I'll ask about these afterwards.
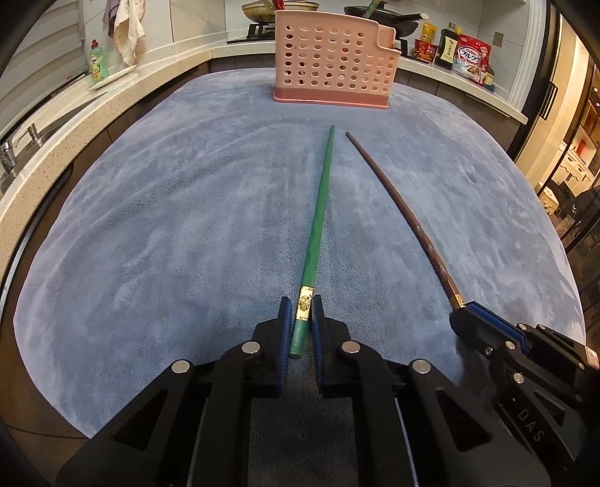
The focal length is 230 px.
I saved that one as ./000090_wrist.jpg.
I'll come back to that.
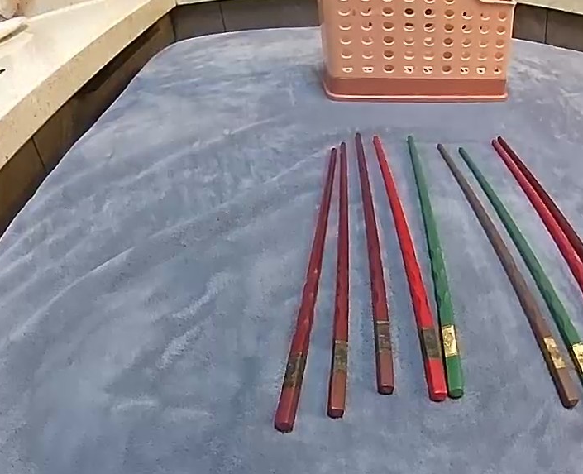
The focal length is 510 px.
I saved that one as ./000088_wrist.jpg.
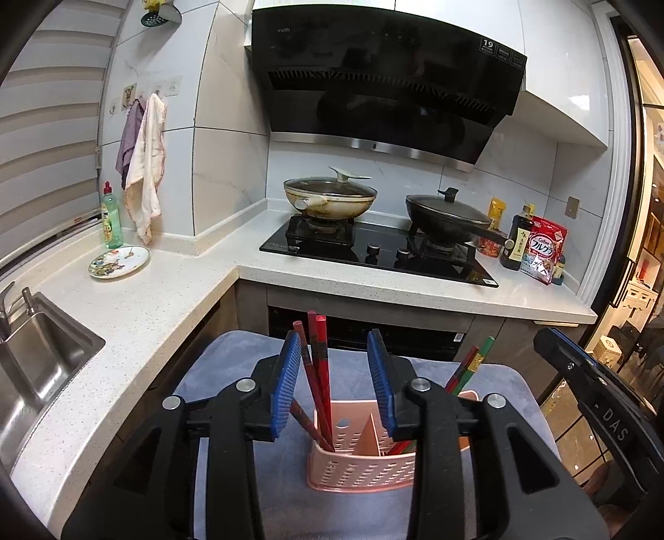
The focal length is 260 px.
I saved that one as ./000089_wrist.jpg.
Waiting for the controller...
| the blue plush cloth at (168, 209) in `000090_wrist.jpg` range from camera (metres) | 0.160 |
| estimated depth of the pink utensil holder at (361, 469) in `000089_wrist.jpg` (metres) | 0.195 |
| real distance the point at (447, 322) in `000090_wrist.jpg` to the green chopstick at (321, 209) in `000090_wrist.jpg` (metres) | 0.119 |
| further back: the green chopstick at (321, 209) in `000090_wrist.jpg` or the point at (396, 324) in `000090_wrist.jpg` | green chopstick at (321, 209) in `000090_wrist.jpg` |
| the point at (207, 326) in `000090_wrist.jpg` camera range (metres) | 0.115 |
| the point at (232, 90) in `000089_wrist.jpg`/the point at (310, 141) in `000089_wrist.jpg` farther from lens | point at (310, 141) in `000089_wrist.jpg` |
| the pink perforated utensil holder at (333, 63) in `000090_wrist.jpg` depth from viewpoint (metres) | 0.245 |
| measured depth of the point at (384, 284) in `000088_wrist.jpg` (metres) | 0.282 |
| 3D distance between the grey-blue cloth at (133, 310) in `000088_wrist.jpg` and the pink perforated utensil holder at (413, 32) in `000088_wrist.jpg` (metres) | 0.346 |
